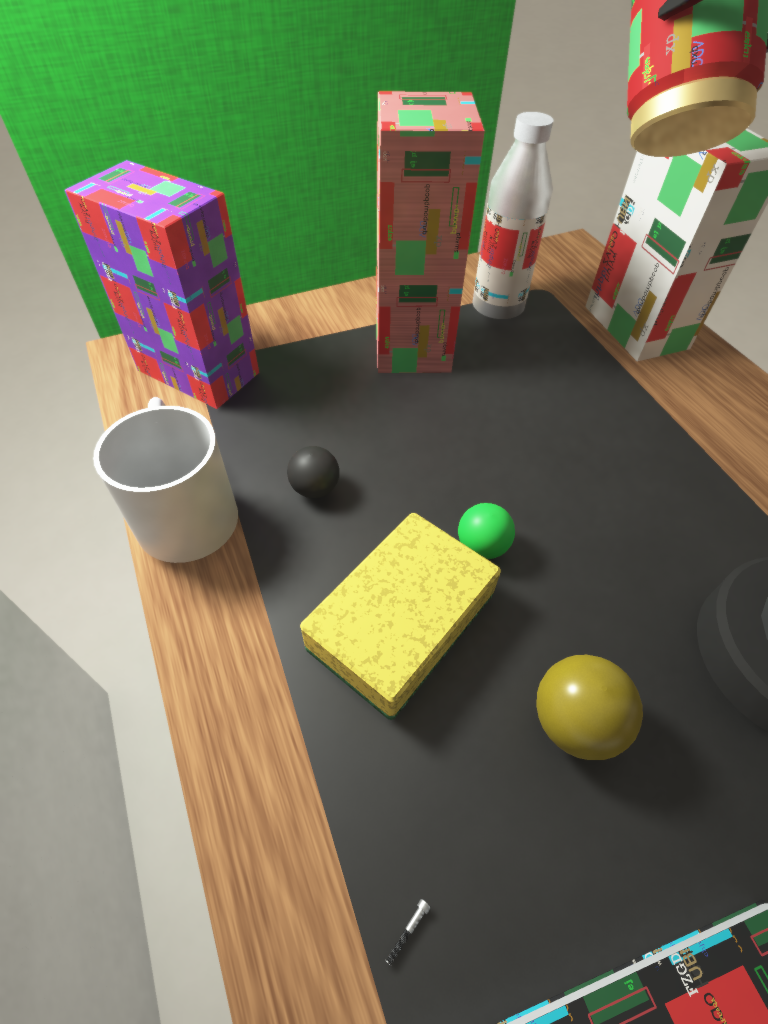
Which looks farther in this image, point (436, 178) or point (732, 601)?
point (436, 178)

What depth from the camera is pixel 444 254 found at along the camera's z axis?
45.0 cm

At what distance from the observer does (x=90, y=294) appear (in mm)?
766

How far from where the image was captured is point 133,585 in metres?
1.242

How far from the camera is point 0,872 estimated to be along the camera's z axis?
563mm

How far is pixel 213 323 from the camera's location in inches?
18.03

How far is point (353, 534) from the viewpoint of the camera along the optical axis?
431 mm

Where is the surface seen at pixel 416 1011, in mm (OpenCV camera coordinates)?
(15, 233, 269)

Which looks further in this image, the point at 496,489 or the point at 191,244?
the point at 496,489

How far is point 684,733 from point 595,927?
0.121 metres

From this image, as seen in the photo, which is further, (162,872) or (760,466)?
(162,872)

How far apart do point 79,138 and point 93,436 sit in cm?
98.9

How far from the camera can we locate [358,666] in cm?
33.2

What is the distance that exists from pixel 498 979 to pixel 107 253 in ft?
1.704

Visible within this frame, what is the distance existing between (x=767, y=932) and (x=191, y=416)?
420 millimetres

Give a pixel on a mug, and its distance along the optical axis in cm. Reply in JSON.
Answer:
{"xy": [162, 458], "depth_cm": 42.7}

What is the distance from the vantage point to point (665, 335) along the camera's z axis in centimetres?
54.3

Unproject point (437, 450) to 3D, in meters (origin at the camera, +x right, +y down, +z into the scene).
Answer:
(0.045, -0.052, 0.484)
